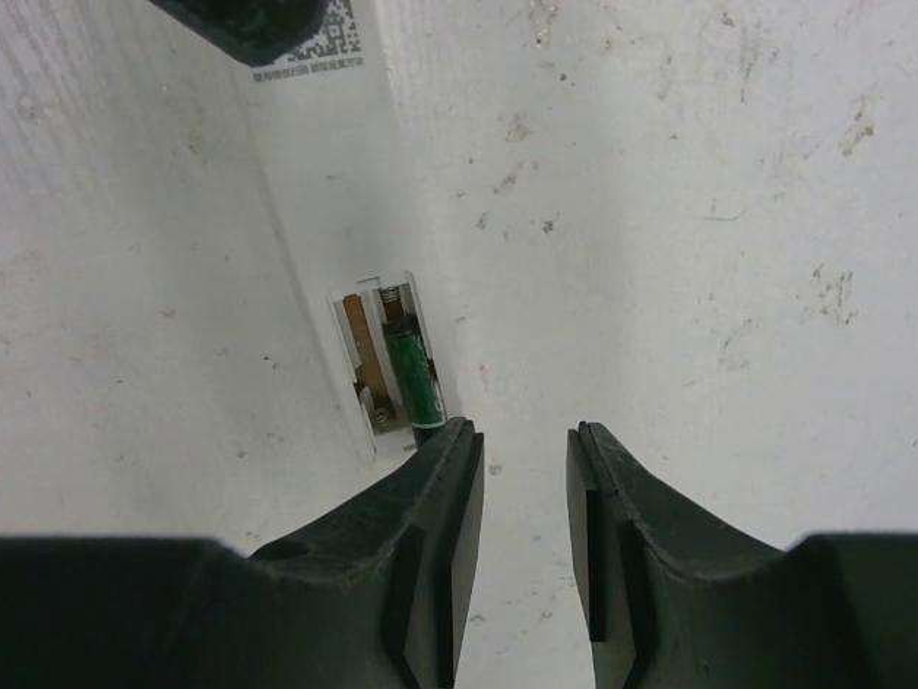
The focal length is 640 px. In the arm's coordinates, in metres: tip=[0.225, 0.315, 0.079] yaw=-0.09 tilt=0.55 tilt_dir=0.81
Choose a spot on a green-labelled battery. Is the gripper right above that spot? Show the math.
Green-labelled battery: at (405, 344)
Going straight down, the gripper lands at: (450, 318)
Error right in the picture ≈ -0.018 m
Error up in the picture ≈ 0.003 m
Picture right, in the arm's axes = (cos(yaw), sin(yaw)) = (cos(-0.09), sin(-0.09)) = (0.996, -0.090)
Picture up, in the arm's axes = (-sin(yaw), cos(yaw)) = (0.090, 0.996)
Move = error right × picture right + error up × picture up = -0.018 × (0.996, -0.090) + 0.003 × (0.090, 0.996) = (-0.018, 0.005) m
Goal = tip + move = (0.225, 0.315) + (-0.018, 0.005) = (0.207, 0.320) m
Length of the move = √((-0.018)² + 0.005²) = 0.019 m
Lined up (within 0.02 m)? 0.019 < 0.02, so yes
